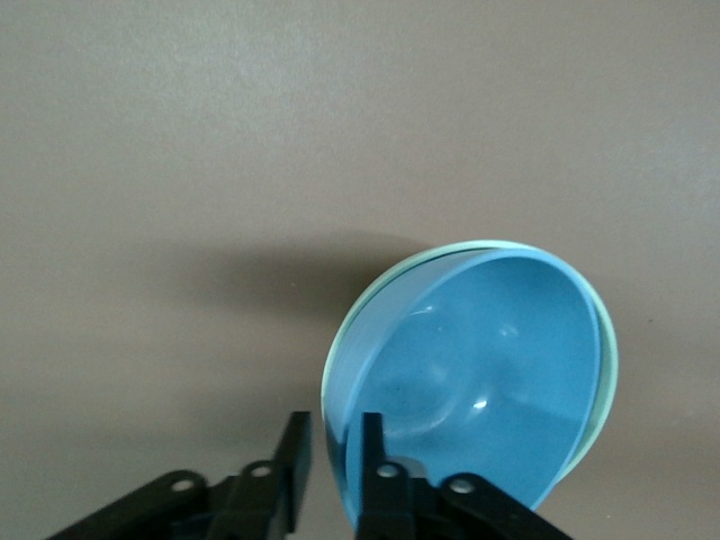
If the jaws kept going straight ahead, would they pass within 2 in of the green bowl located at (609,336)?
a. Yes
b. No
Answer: b.
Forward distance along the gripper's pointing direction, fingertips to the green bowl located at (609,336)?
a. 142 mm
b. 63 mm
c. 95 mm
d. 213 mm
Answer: b.
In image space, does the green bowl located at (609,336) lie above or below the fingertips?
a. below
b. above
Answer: b.
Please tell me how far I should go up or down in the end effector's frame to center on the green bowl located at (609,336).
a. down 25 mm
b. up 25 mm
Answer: b.
